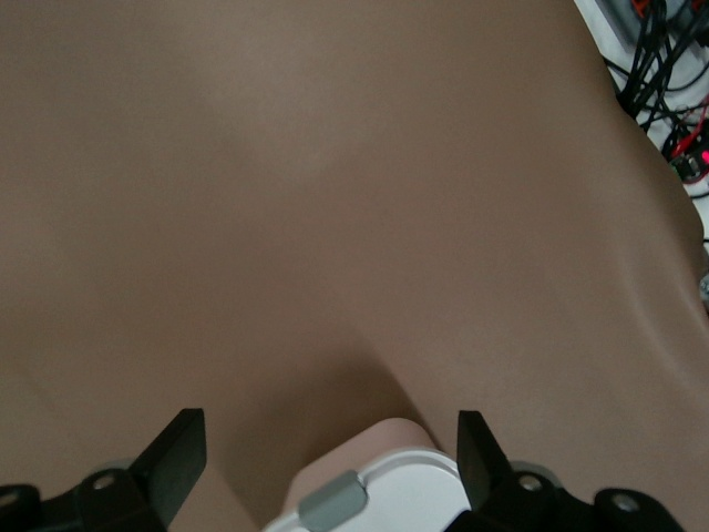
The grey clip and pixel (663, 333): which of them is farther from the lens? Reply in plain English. Between the grey clip and pixel (663, 333), the one lying at greater depth is pixel (663, 333).
